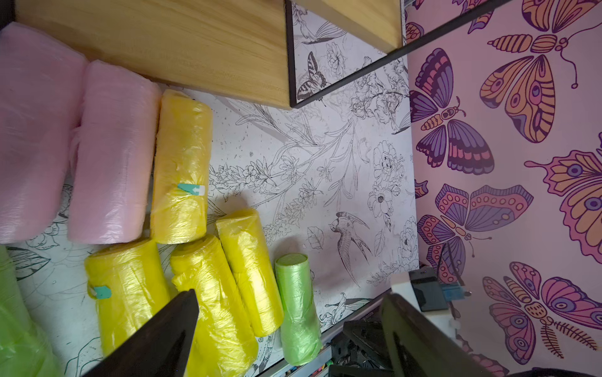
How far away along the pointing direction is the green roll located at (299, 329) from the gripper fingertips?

About 11.1 centimetres

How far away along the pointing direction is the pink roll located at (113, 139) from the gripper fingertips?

About 11.2 centimetres

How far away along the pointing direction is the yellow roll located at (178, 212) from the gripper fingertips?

About 10.8 centimetres

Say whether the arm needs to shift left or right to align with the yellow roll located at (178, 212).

Left

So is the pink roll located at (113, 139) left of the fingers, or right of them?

Left

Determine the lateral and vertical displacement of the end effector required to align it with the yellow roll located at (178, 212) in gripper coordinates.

Left: 10.8 centimetres; down: 2.6 centimetres

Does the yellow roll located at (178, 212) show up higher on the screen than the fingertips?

Yes

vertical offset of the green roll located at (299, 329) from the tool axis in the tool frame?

Down: 20.5 centimetres

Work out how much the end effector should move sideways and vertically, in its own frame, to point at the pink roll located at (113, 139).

Left: 14.8 centimetres; up: 4.0 centimetres

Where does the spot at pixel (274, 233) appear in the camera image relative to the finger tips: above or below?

Above

